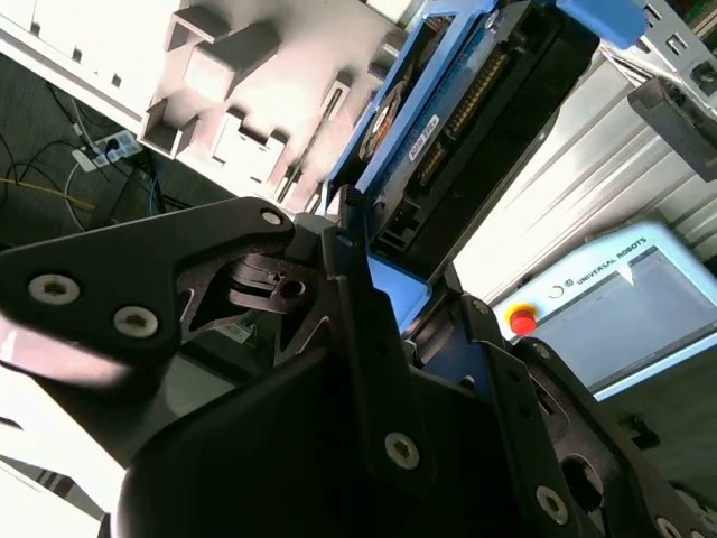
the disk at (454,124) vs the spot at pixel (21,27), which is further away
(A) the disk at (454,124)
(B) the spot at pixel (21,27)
B
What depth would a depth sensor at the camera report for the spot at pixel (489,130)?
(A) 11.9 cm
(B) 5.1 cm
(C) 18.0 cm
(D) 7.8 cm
A
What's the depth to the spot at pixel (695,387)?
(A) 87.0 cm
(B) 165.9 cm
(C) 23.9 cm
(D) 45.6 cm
B
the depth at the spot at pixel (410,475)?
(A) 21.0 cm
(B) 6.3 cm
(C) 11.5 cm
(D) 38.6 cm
B
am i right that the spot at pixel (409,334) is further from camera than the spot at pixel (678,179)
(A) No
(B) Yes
A
